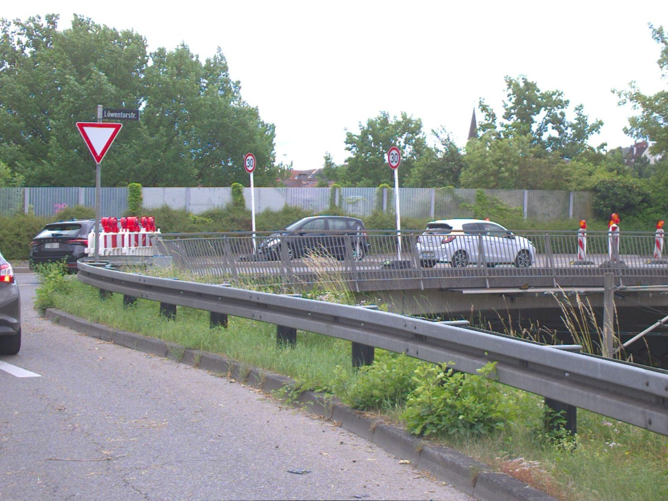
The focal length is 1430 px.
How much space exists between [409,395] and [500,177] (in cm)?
4823

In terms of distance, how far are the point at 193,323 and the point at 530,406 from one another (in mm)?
7325

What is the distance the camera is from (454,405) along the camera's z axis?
30.1 feet

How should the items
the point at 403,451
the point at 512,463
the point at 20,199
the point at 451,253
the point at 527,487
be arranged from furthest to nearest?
the point at 20,199
the point at 451,253
the point at 403,451
the point at 512,463
the point at 527,487

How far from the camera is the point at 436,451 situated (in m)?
8.89

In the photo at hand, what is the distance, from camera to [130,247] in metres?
27.9

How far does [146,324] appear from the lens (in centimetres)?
1759

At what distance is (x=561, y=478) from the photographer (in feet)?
25.2

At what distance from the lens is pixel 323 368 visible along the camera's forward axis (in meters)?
12.9

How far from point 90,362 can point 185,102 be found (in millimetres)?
58801

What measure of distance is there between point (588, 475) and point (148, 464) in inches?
113

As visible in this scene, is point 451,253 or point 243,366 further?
point 451,253

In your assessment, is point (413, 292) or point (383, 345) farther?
point (413, 292)

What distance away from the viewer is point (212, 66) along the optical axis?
76.9m

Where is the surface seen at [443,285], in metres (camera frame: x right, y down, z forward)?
(2.81, 0.90, 36.71)

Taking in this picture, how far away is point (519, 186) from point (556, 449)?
49.8 meters

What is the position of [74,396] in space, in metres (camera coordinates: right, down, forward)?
(-2.28, 1.27, 12.57)

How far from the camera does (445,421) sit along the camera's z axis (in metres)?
9.19

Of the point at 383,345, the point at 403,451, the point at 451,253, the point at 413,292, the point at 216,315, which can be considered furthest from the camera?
the point at 451,253

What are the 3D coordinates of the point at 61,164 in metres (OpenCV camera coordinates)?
(-13.16, -4.12, 69.02)

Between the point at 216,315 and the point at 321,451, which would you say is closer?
the point at 321,451

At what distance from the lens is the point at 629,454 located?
9.21 meters

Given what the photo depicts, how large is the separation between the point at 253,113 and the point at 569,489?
66354mm
